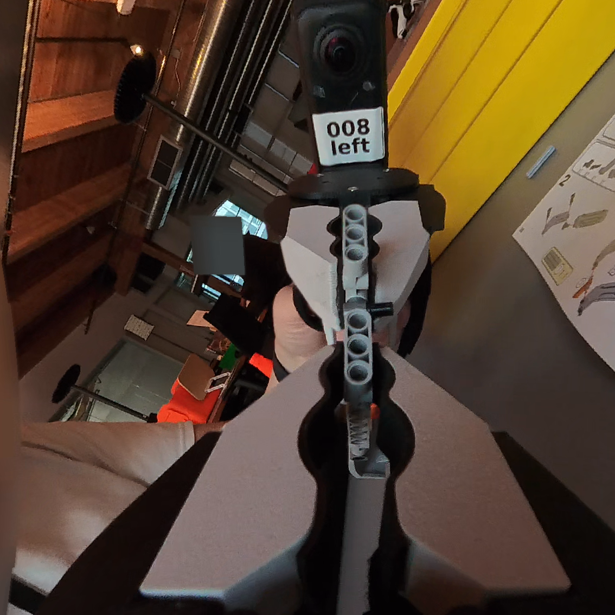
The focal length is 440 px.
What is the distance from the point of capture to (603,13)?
0.288m

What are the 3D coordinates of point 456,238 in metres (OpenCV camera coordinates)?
(0.136, -0.056, 0.388)

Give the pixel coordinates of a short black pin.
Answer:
(380, 308)

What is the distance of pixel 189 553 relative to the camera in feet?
0.217

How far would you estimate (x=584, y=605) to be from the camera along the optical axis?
5.1 centimetres

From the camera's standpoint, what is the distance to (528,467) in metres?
0.075

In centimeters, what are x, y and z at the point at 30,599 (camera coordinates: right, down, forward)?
(-19.9, 21.5, 31.4)

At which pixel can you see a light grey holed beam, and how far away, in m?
(358, 347), 0.126 m

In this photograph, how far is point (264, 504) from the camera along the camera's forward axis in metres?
0.074

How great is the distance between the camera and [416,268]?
0.171 metres

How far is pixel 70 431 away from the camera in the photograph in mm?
450

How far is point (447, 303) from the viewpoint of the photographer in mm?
332
